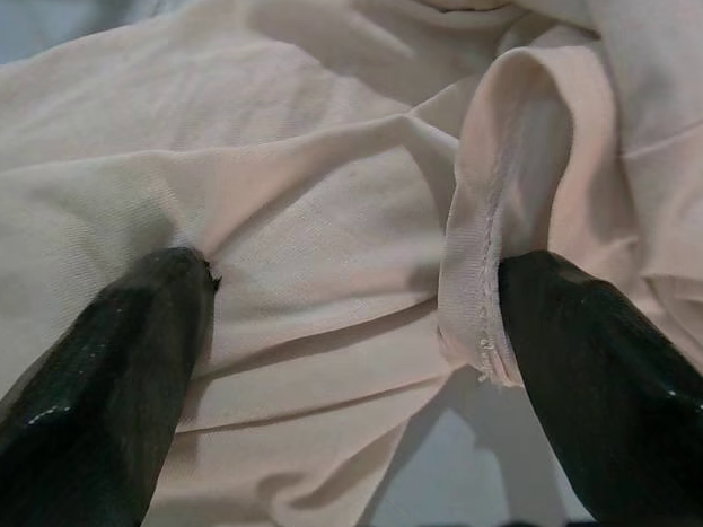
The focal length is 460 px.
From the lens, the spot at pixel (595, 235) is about 0.099 metres away.
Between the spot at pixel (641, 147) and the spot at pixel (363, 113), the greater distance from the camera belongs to the spot at pixel (363, 113).
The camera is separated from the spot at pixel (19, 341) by 0.088 metres.
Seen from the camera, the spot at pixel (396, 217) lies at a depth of 0.109 metres.
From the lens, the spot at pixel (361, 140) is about 0.117 metres away.
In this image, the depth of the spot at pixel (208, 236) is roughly 0.104 metres.
